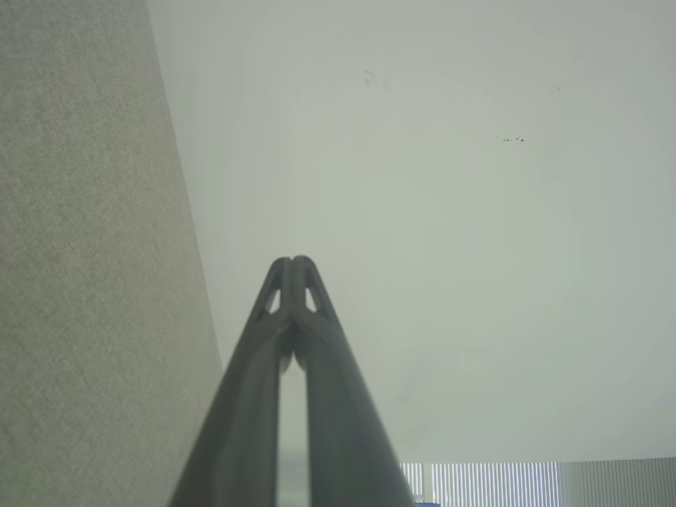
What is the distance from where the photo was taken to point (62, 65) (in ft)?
0.574

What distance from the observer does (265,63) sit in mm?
496

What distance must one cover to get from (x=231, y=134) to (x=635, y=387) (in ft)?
3.540

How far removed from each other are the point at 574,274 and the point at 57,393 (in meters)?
0.866

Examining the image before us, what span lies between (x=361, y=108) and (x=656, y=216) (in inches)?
24.03

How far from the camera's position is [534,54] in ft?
1.697

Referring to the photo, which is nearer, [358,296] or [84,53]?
[84,53]

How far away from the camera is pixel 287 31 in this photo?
0.476m

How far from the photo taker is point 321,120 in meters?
0.555

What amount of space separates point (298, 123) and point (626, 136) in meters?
0.541

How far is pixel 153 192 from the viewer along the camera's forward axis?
29.8 centimetres

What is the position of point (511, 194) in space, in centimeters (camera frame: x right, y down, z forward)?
(30.9, -10.7, 64.7)

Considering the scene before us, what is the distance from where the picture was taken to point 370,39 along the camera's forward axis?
49.6cm

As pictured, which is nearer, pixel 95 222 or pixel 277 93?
pixel 95 222

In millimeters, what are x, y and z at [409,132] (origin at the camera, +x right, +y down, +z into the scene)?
(117, -202, 579)

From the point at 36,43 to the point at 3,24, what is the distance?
0.066ft

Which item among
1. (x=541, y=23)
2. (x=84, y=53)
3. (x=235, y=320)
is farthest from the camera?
(x=235, y=320)

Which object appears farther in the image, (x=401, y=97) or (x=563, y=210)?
(x=563, y=210)

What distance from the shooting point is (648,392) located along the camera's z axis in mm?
878

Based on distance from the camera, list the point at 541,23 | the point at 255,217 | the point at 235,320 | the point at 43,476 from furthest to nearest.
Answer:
the point at 235,320
the point at 255,217
the point at 541,23
the point at 43,476

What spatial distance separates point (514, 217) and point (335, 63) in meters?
0.430

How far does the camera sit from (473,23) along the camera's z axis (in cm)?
49.6

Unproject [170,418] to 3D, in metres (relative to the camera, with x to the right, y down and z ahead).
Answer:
(-0.166, 0.164, 0.331)
